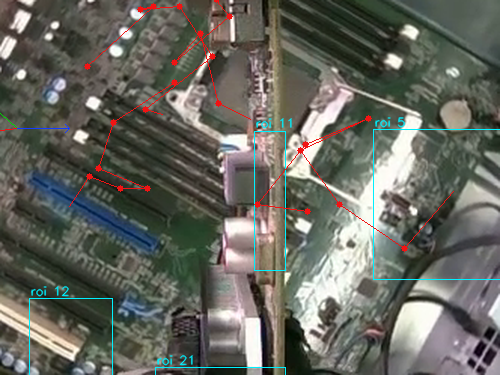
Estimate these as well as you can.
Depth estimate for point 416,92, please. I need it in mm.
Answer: ~381 millimetres
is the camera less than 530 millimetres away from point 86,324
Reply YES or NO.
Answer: YES
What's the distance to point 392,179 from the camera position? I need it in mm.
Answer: ~330 millimetres
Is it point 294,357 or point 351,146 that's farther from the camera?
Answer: Point 351,146
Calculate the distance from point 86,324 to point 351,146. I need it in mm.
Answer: ~200 millimetres
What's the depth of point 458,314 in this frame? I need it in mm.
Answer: ~405 millimetres
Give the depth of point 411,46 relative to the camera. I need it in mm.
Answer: ~363 millimetres
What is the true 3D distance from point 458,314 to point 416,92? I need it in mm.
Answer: ~149 millimetres
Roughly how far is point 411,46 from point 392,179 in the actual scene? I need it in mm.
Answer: ~90 millimetres
